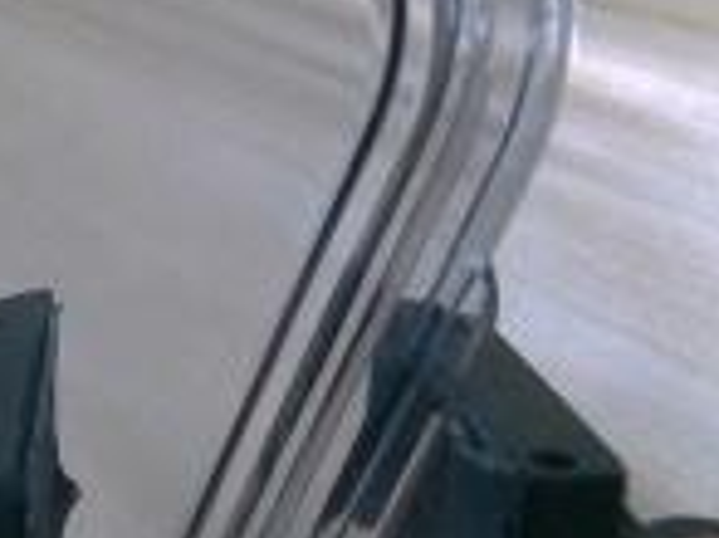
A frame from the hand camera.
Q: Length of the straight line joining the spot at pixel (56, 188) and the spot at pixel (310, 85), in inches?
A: 1.7 in
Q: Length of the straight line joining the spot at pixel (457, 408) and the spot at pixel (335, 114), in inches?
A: 2.5 in
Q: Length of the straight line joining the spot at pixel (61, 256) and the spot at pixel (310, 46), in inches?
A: 1.9 in
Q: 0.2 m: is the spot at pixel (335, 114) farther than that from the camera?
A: no
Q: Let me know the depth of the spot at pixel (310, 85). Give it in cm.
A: 14.4 cm
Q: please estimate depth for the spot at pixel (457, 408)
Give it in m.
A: 0.087 m
